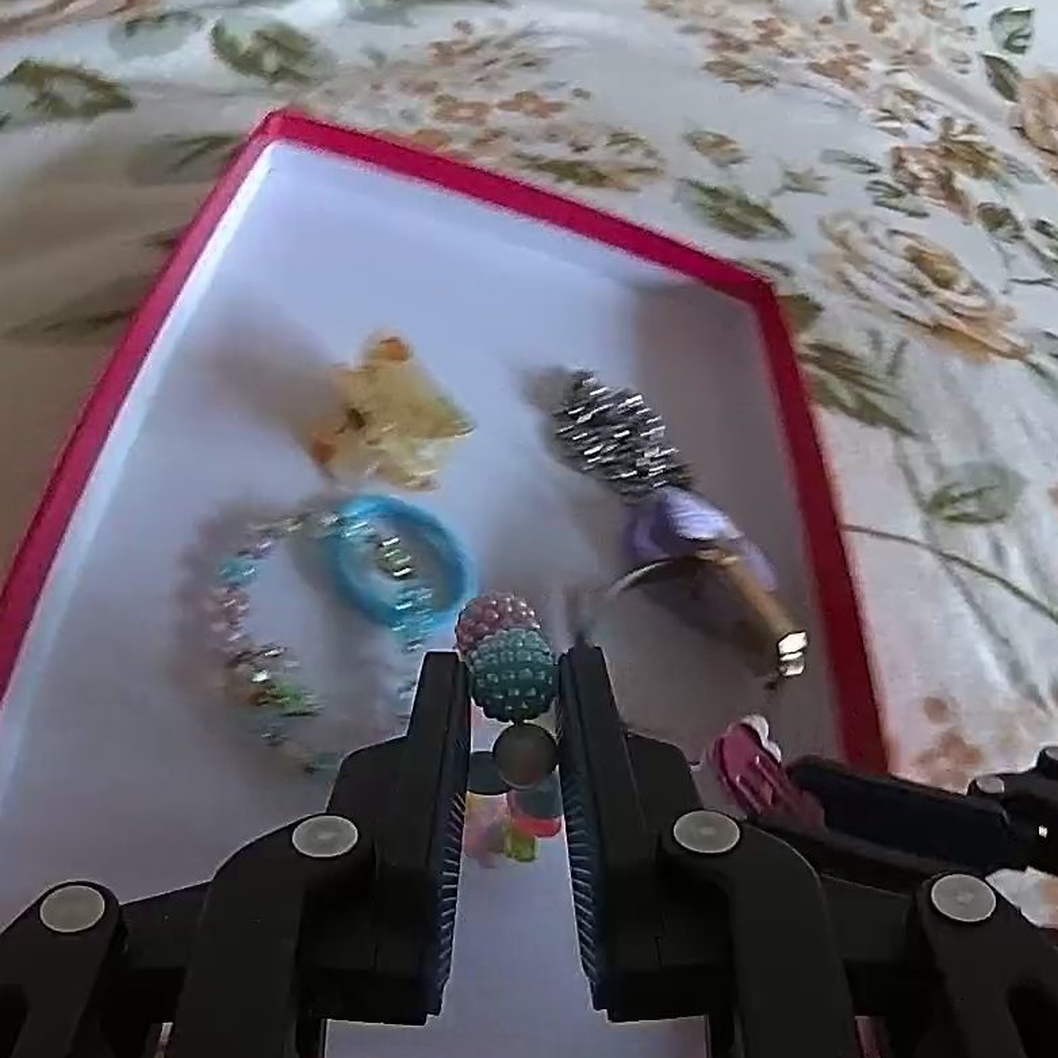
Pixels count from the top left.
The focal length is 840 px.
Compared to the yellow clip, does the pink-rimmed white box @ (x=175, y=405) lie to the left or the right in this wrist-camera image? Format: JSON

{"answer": "left"}

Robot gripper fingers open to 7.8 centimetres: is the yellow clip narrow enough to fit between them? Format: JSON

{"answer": true}

